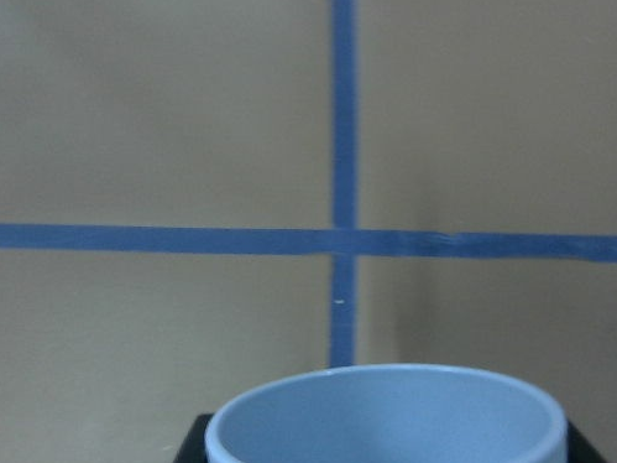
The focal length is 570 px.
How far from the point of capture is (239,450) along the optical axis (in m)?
0.149

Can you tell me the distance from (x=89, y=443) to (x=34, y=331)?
0.048 meters

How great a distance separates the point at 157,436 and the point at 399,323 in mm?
100

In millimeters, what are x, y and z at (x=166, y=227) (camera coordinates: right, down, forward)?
(-55, -2, 224)

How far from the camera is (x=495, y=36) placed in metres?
0.214

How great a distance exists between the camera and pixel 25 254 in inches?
9.06

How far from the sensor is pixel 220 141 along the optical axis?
0.735 feet

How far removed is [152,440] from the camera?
0.718 ft

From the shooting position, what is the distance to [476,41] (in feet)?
0.704

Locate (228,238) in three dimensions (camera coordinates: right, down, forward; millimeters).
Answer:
(-31, 3, 221)

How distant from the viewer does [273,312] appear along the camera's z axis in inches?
8.53

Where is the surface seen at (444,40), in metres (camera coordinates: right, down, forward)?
(0.052, -0.073, 0.216)

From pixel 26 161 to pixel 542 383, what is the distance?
215 mm

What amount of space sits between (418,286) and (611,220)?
0.242ft

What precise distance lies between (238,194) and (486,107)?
100 millimetres

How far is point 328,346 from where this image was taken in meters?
0.213

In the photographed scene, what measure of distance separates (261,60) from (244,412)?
13.4cm

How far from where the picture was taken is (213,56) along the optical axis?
8.94 inches
